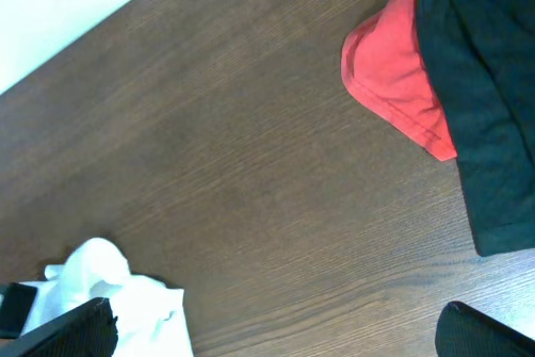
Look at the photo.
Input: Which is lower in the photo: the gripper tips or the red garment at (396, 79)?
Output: In the photo, the gripper tips appear lower than the red garment at (396, 79).
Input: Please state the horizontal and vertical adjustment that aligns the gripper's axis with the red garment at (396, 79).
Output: In gripper coordinates, pointing the fingers straight at the red garment at (396, 79) calls for a shift of 11.3 centimeters right and 3.1 centimeters up.
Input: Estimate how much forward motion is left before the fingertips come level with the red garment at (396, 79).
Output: That'd be 27.1 centimeters.
